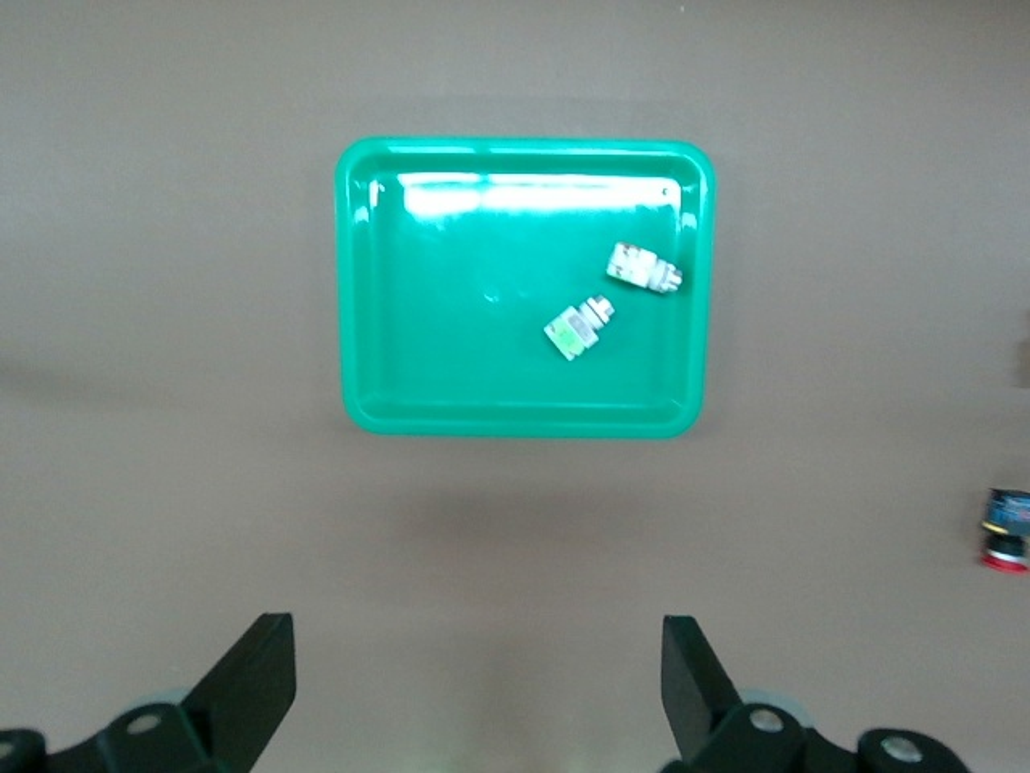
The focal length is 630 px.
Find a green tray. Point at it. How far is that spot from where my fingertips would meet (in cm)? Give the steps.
Where the fingertips would meet: at (480, 629), depth ≈ 16.4 cm
Green tray: at (470, 240), depth ≈ 57.7 cm
Forward = object depth − fingertip depth = 57.7 − 16.4 = 41.3 cm
Right of the fingertips ≈ -3.5 cm
Down from the fingertips ≈ -20.3 cm
Total distance = √(forward² + right² + down²) = √(41.3² + (-3.5)² + (-20.3)²) = 46.2 cm
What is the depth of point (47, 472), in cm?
62.1
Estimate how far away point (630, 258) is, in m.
0.562
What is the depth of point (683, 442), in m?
0.610
